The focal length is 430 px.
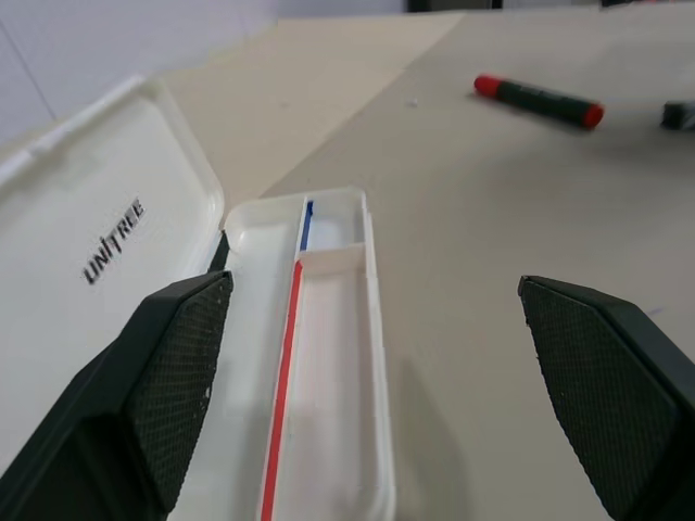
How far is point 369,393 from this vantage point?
0.175 m

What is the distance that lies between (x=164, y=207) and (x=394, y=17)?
0.757 meters

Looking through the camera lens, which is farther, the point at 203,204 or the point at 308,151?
the point at 308,151

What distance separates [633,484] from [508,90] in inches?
15.05

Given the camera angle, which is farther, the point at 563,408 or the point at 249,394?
the point at 249,394

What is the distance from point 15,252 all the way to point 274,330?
113mm

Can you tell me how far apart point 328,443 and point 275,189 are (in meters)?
0.222

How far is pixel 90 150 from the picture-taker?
0.569 feet

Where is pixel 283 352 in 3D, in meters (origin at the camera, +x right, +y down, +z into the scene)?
(-0.027, 0.039, 0.189)

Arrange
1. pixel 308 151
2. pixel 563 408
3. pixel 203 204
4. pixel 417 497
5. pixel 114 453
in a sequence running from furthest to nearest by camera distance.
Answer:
pixel 308 151
pixel 203 204
pixel 417 497
pixel 563 408
pixel 114 453

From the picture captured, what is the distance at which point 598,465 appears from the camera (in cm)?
7.2

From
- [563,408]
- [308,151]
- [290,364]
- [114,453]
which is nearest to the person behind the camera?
[114,453]

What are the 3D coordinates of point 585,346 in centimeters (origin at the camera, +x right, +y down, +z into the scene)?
(4.3, 1.5, 7.6)

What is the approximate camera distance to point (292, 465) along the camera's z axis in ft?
0.518

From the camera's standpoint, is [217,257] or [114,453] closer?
[114,453]

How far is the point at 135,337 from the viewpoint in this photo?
0.067 m

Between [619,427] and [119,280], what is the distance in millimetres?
179

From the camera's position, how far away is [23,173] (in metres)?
0.142

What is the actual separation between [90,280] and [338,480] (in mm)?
119

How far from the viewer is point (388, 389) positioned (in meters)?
0.176

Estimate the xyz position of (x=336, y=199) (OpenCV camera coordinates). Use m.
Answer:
(-0.006, -0.042, 0.279)

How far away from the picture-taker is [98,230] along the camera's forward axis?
0.172 metres

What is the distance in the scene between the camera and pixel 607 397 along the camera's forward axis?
0.229ft
